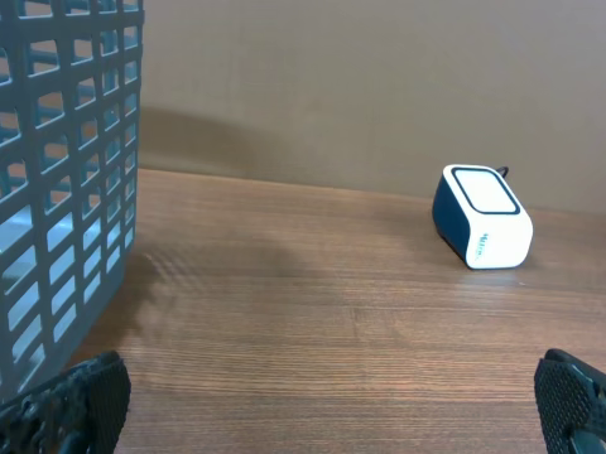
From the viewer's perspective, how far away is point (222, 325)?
35.3cm

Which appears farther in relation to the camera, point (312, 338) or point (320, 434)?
point (312, 338)

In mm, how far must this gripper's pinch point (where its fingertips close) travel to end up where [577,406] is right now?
51

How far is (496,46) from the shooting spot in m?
0.535

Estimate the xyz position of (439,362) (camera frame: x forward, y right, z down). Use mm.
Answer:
(336, 115, 114)

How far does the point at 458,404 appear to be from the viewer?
30.0 centimetres

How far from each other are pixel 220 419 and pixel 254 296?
131mm

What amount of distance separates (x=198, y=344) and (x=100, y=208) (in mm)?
127

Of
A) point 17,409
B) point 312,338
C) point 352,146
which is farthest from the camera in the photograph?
point 352,146

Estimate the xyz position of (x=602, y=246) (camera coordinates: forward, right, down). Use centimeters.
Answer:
(55.8, 43.4, 2.8)

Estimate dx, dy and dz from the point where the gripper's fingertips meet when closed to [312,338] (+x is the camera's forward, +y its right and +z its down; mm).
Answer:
(254, 2, 61)

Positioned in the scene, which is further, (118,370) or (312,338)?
(312,338)

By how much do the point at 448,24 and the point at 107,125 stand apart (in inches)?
17.67

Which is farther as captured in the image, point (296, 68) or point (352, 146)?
point (352, 146)

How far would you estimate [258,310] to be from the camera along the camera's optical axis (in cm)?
37.3

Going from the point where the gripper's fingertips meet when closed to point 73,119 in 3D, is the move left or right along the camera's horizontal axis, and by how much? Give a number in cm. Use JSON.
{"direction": "left", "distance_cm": 12.8}

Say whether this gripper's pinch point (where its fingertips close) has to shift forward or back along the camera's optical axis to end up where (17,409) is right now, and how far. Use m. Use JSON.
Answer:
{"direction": "back", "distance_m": 0.025}

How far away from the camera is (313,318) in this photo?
0.371m

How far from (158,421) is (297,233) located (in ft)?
0.895

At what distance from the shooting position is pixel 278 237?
1.601ft

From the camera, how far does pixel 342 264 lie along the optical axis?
453 mm

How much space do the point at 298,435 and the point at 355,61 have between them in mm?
461

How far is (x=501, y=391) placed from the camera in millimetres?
314

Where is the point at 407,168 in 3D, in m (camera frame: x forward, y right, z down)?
(0.626, 0.162, -0.091)

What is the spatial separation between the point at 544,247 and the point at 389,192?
0.237 m

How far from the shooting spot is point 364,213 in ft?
1.856

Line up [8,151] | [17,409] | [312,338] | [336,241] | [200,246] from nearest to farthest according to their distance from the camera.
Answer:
[17,409]
[8,151]
[312,338]
[200,246]
[336,241]
